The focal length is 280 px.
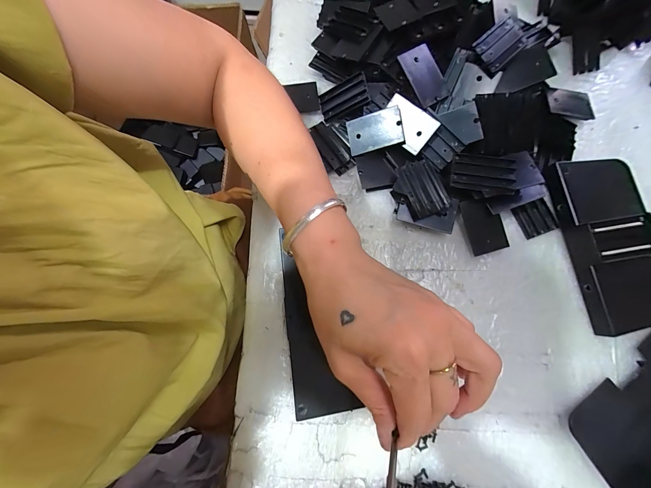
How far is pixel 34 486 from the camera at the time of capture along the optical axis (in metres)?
0.127

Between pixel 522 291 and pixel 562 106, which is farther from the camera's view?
pixel 562 106

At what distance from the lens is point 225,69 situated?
215 millimetres

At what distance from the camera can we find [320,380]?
24.4 centimetres

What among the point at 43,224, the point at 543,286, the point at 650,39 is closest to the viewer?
the point at 43,224

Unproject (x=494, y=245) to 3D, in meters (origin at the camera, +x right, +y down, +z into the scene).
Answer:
(0.167, 0.001, 0.278)

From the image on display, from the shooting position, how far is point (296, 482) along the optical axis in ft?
0.787

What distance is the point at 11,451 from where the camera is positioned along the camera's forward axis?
12.2 cm

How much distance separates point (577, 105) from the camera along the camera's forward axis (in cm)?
30.8

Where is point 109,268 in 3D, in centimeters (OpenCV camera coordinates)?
(-13.1, 1.5, 17.0)

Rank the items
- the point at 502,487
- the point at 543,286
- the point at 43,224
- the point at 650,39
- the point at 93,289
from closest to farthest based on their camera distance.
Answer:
the point at 43,224 → the point at 93,289 → the point at 502,487 → the point at 543,286 → the point at 650,39

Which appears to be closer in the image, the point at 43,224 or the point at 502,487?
the point at 43,224

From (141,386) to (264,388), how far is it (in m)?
0.108

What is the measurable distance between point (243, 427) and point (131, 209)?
20.5cm

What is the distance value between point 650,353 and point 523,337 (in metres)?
0.105

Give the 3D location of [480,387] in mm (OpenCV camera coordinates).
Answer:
(88, 81, 159)

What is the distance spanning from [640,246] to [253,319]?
14.28 inches

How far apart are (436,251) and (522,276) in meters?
0.087

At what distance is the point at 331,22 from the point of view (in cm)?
31.4

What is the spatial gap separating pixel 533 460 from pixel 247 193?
1.596 ft

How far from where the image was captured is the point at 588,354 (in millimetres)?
261

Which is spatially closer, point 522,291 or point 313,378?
point 313,378

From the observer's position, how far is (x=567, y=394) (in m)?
0.254
